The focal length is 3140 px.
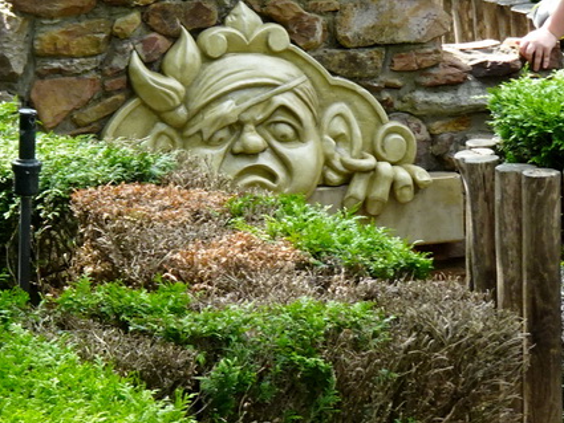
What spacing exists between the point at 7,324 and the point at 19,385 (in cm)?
103

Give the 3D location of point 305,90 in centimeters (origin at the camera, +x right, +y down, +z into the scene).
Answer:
(10, -49, 1266)

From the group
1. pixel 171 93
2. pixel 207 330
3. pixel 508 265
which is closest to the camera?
pixel 207 330

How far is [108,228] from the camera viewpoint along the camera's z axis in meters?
8.28

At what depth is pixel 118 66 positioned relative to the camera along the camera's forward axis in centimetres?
1210

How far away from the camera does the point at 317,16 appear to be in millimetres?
12736

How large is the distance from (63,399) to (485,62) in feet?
24.1

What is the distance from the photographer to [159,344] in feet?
23.0

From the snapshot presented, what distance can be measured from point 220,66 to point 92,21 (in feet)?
2.17

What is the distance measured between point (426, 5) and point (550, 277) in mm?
4272

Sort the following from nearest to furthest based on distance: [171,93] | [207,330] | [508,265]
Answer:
1. [207,330]
2. [508,265]
3. [171,93]

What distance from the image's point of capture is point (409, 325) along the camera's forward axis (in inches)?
286

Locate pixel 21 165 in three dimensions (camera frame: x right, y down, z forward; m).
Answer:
(-0.67, -0.12, 8.03)

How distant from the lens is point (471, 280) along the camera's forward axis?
9327 millimetres

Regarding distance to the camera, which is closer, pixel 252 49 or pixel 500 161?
pixel 500 161

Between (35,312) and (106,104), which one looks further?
(106,104)

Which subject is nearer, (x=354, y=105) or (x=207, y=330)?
(x=207, y=330)

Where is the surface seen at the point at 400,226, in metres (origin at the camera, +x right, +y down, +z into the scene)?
(0.50, 0.06, 13.24)

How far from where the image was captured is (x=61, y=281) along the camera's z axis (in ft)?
28.8

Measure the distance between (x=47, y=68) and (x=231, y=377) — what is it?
525cm

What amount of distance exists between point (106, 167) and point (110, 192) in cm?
47

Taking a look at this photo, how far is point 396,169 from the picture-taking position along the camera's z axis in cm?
1306

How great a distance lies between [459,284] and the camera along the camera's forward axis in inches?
326
